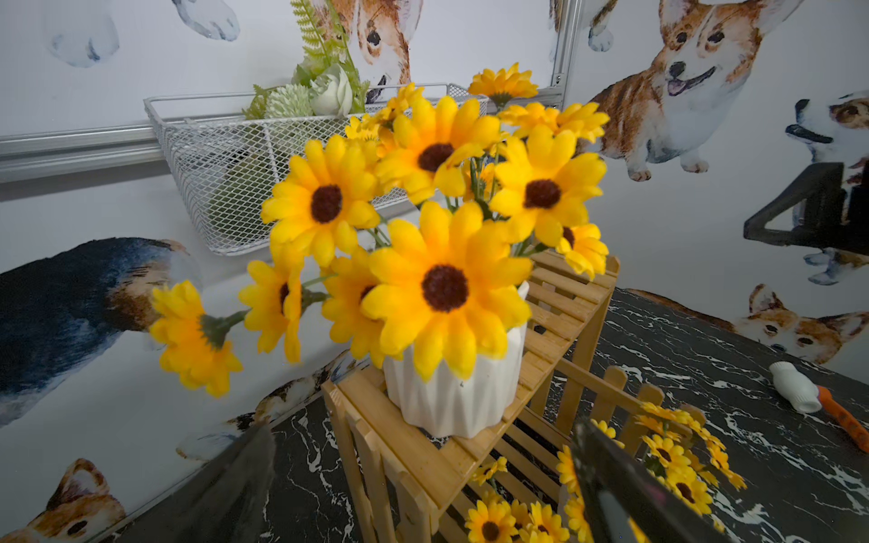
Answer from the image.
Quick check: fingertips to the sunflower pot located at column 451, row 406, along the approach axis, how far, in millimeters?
I'd say 54 mm.
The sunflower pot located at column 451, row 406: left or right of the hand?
Hmm, right.
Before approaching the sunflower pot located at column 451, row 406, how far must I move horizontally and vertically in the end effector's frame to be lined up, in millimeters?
It's 14 mm to the right and 52 mm down.
